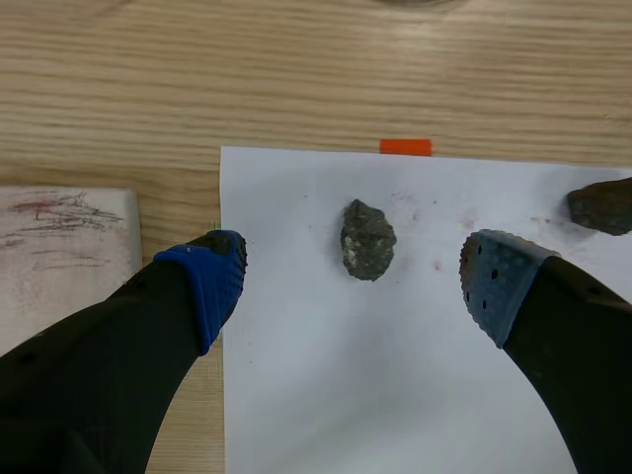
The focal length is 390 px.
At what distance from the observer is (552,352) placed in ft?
0.289

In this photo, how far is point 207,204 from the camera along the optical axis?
15.8 cm

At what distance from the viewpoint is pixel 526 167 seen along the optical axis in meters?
0.156

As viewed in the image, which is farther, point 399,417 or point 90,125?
point 399,417

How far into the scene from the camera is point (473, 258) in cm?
11.7

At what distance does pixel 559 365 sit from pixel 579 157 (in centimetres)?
10.6

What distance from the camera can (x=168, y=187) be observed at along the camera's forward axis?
0.156m

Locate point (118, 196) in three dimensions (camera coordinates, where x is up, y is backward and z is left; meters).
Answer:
(0.018, -0.144, 0.075)

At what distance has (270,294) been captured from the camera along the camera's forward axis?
0.169 meters

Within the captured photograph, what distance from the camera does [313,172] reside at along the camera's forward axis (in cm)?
15.5

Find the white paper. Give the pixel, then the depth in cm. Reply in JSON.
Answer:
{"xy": [395, 395], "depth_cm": 18.3}

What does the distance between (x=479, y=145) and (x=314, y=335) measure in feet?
0.346

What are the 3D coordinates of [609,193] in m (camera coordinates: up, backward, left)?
(0.019, -0.143, -0.108)

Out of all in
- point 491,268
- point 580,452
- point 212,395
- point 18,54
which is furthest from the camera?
point 212,395

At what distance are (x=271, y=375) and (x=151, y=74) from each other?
0.136 meters

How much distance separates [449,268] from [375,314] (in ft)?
0.124

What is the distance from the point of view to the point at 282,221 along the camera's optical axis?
16.0cm

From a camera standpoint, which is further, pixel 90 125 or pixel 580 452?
pixel 90 125
